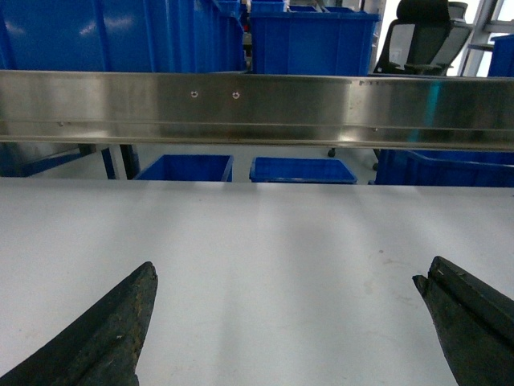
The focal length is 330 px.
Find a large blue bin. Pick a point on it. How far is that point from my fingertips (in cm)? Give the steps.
Where the fingertips would meet: at (294, 273), depth ≈ 10.0 cm
Large blue bin: at (299, 43), depth ≈ 88.6 cm
Forward = object depth − fingertip depth = 88.6 − 10.0 = 78.6 cm
Right of the fingertips ≈ 8.1 cm
Down from the fingertips ≈ -45.0 cm
Distance = √(forward² + right² + down²) = √(78.6² + 8.1² + (-45.0)²) = 90.9 cm
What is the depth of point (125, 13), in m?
0.408
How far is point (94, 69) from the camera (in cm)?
43.7
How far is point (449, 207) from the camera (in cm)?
50.5
